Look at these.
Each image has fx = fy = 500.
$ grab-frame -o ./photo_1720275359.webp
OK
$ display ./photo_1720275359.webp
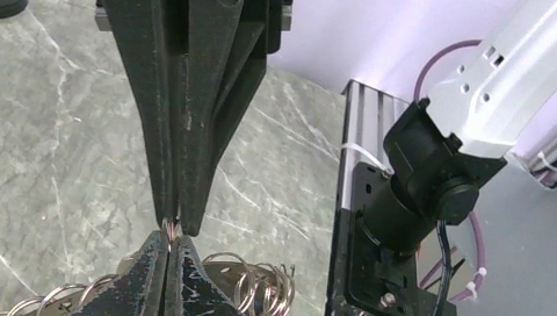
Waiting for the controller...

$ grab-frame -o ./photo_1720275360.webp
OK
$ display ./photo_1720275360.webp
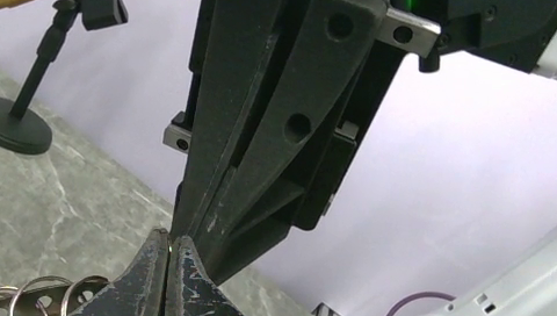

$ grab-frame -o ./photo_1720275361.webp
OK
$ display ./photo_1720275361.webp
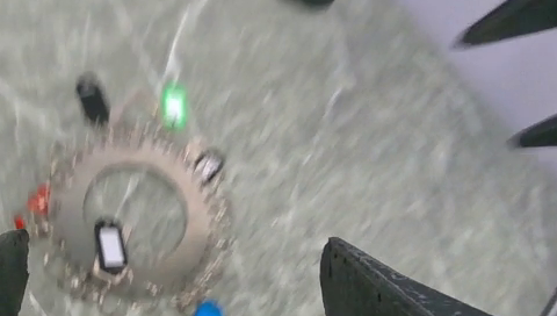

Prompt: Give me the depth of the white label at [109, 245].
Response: Around 370 mm

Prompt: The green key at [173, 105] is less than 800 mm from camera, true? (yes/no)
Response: Yes

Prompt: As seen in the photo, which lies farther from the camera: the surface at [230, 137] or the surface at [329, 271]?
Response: The surface at [230, 137]

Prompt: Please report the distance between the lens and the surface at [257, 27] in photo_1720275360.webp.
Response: Around 160 mm

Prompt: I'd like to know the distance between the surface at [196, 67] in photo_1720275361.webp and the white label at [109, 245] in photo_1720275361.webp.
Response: Around 211 mm

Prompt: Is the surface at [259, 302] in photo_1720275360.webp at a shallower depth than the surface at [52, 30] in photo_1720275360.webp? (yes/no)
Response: No

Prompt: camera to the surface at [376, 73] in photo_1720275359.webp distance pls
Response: Around 757 mm

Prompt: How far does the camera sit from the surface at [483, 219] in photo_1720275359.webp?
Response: Around 639 mm

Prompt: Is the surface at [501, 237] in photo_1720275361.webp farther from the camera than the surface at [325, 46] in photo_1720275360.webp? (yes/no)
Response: Yes

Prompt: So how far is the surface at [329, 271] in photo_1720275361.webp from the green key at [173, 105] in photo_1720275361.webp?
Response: Around 351 mm

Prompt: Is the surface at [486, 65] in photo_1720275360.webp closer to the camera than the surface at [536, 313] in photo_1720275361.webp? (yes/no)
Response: No

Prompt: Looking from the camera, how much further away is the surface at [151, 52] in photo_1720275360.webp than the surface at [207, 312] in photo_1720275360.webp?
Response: Around 645 mm

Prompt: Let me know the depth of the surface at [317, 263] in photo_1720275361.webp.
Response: Around 465 mm

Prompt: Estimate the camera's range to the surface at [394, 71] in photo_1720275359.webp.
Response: Around 752 mm

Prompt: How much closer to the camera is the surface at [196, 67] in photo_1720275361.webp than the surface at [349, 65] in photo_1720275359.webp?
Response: 249 mm

